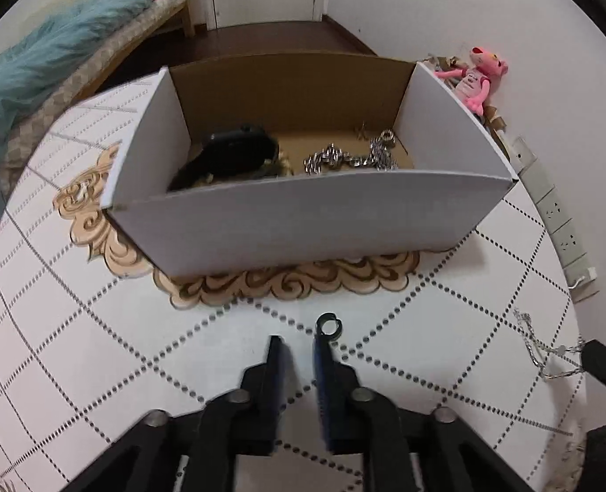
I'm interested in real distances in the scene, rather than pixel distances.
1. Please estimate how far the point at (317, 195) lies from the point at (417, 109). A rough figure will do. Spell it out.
fourteen centimetres
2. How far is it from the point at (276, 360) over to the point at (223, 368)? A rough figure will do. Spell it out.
four centimetres
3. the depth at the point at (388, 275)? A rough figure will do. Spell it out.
fifteen centimetres
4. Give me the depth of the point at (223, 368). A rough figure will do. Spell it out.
twelve centimetres
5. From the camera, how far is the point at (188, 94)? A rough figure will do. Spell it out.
fifteen centimetres
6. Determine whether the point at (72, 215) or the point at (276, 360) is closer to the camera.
the point at (276, 360)
